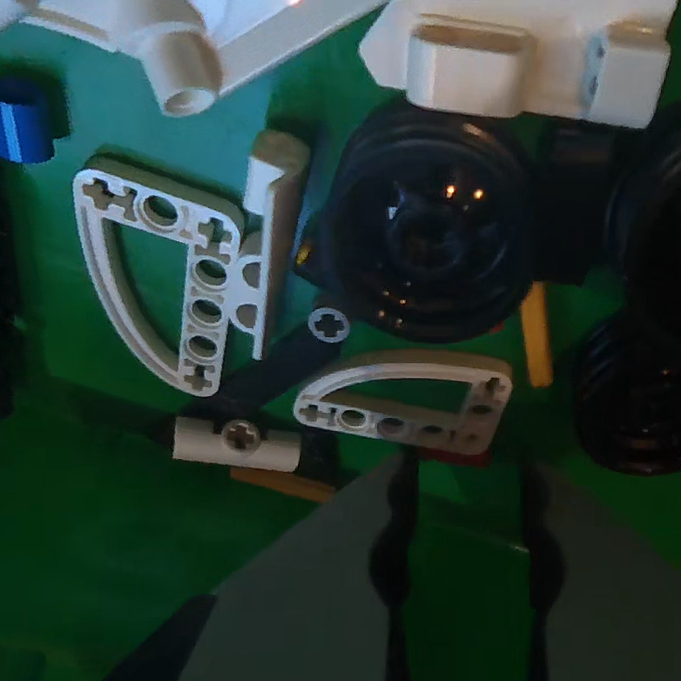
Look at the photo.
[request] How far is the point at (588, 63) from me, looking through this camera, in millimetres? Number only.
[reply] 97
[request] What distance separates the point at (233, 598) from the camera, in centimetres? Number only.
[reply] 9.2
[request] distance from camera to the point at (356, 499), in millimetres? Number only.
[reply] 113
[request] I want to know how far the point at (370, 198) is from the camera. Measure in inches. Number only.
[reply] 4.2
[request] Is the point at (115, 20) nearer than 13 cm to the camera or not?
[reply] yes
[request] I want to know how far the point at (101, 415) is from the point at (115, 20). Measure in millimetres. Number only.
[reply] 78
